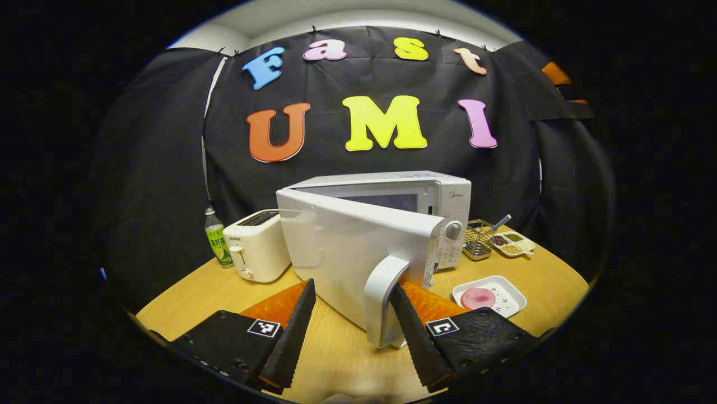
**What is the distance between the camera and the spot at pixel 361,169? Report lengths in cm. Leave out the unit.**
68.9

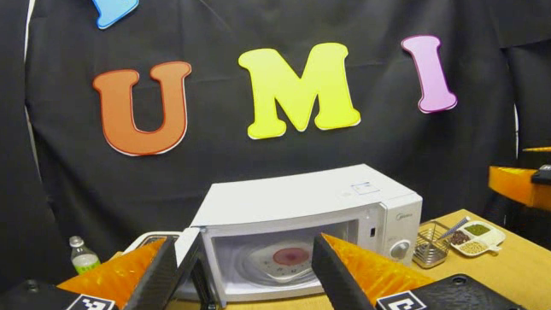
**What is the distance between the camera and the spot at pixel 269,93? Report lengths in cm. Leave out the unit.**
74.5

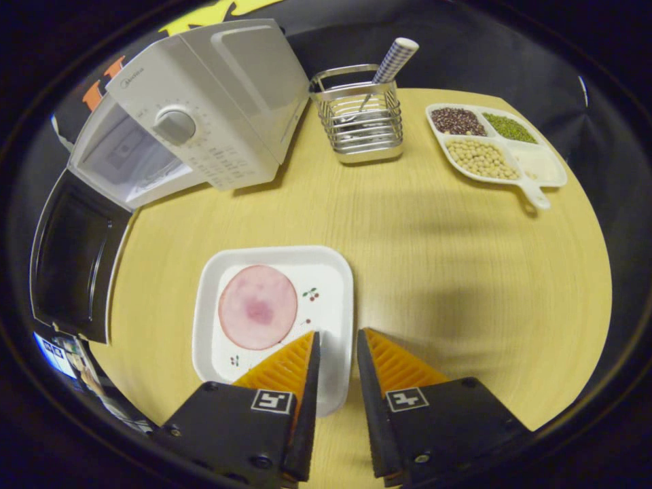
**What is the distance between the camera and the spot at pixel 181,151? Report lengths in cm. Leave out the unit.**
16.4

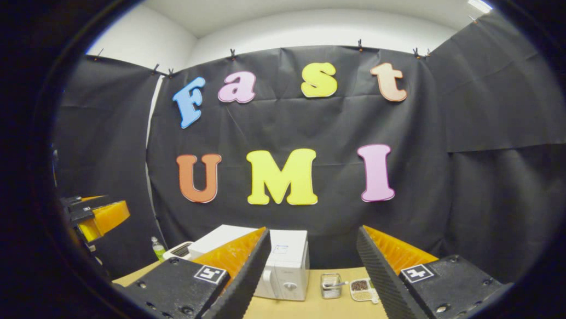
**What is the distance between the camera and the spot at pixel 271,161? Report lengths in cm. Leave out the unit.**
87.3

